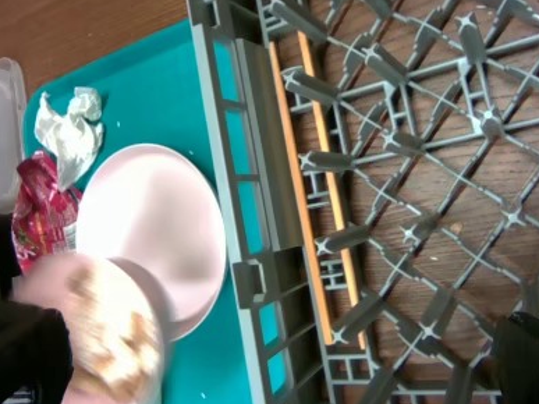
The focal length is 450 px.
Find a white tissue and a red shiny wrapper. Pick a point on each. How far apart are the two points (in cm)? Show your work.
White tissue: at (71, 137), depth: about 46.3 cm
Red shiny wrapper: at (46, 206), depth: about 48.9 cm
Gap in the image plane: about 8.4 cm
Depth gap = 48.9 - 46.3 = 2.6 cm
Total distance = sqrt(gap in the image plane^2 + depth gap^2) = sqrt(8.4^2 + 2.6^2) = 8.8 cm
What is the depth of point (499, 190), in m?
0.301
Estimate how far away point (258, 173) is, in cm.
32.4
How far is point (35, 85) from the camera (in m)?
0.537
